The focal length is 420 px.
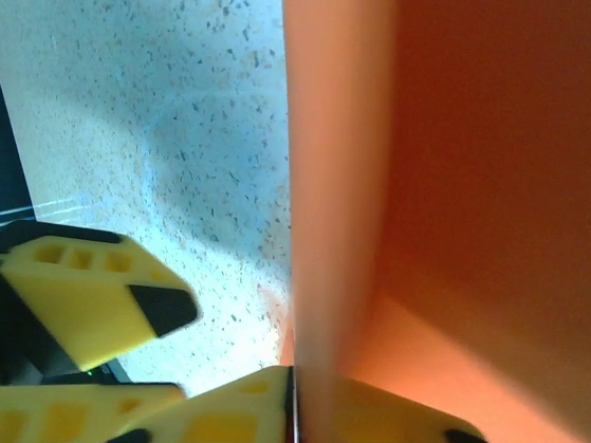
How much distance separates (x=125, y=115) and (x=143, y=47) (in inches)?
1.98

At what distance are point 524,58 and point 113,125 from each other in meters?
0.224

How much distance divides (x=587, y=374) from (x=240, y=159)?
11.3 centimetres

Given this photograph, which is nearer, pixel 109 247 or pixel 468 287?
pixel 468 287

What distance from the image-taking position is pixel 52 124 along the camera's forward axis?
0.364 meters

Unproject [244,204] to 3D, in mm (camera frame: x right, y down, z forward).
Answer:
(-19, -6, 152)

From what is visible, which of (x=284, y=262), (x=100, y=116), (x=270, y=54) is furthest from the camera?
(x=100, y=116)

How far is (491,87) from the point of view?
0.245 feet

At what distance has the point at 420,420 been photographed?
6.4 centimetres

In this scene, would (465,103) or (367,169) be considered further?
(367,169)

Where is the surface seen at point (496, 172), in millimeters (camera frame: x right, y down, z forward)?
(38, -9, 78)

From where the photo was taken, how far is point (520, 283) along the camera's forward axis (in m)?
0.080

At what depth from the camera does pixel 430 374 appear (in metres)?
0.101

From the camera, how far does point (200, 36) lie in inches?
5.74

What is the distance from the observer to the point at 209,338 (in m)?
0.211

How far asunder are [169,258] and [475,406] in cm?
17.3

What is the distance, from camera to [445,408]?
0.332ft

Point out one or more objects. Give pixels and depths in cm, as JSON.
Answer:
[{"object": "paper", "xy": [457, 154], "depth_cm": 8.3}]
